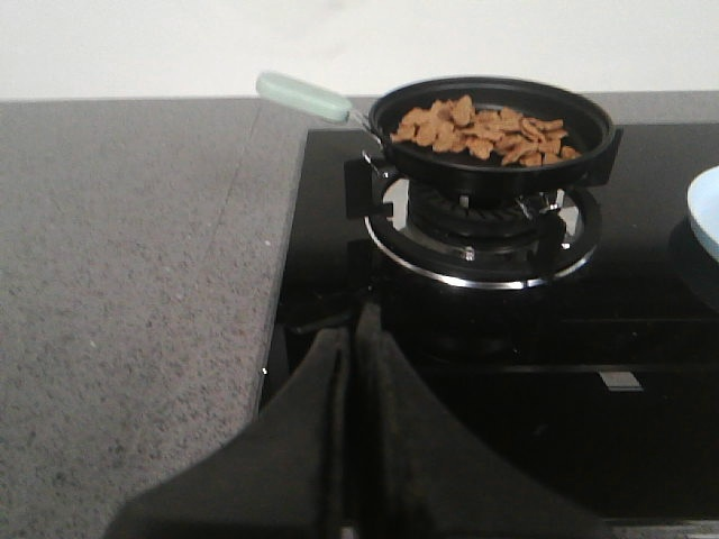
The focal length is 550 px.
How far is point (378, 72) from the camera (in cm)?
64.7
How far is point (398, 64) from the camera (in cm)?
64.2
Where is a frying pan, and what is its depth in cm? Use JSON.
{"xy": [453, 173], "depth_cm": 33.1}
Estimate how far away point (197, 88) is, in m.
0.654
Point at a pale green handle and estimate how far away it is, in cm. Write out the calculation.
Location: (281, 89)
Opposite edges: (257, 81), (350, 112)
Size in the image = √((350 − 257)² + (112 − 81)²) = 98 px
Physical size ≈ 6.3 cm
Depth = focal length × physical size / size in the image = 550 × 6.3 / 98 = 35.4 cm
